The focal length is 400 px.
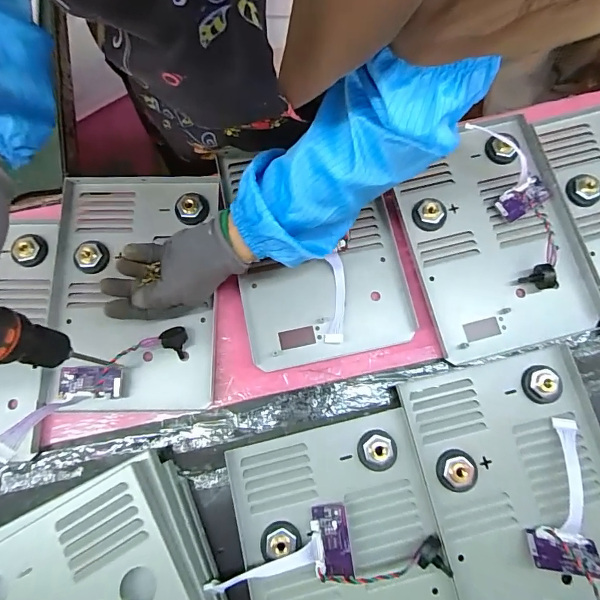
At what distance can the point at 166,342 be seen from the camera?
0.423m

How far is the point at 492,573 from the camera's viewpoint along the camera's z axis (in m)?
0.379

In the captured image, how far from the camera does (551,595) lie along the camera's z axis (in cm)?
37.0

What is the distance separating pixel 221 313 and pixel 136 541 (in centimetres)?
22.6

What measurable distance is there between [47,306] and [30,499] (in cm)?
19.8

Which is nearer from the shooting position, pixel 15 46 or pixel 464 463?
pixel 15 46

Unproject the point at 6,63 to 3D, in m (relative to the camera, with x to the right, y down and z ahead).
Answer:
(-0.208, -0.168, 0.285)

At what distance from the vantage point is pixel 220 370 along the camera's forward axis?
0.434 metres

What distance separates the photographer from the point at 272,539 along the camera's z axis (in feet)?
1.220

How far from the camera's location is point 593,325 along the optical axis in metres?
0.444

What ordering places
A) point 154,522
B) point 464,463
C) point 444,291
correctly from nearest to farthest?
point 154,522 < point 464,463 < point 444,291

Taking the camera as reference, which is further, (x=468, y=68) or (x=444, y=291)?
(x=444, y=291)

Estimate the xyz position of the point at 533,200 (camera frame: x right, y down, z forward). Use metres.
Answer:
(0.272, -0.115, 0.466)

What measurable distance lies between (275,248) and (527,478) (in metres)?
0.333

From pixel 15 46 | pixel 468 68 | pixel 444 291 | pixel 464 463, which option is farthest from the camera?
pixel 444 291

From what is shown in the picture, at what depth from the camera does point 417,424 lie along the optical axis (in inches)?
15.86

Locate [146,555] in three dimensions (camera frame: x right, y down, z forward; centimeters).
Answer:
(-12.9, 21.6, 33.9)

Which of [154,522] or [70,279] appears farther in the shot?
[70,279]

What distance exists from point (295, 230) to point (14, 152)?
219 millimetres

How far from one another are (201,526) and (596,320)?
1.545 feet

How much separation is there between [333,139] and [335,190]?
0.039 m

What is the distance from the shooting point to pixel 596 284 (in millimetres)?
438

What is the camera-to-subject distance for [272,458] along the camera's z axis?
397 millimetres
